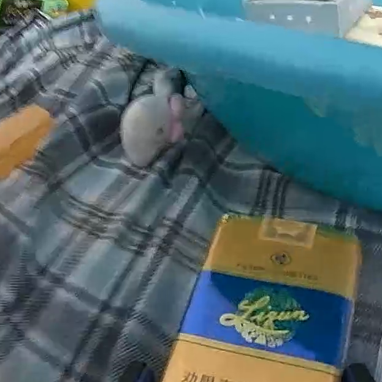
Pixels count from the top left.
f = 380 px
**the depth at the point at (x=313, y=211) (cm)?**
~15.0 cm

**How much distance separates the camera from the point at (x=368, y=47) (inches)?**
~2.7 in

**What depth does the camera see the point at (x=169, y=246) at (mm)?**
~152 mm

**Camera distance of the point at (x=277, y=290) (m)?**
~0.104 m

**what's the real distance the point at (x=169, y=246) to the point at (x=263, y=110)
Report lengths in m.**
~0.066 m

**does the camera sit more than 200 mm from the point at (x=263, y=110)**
no

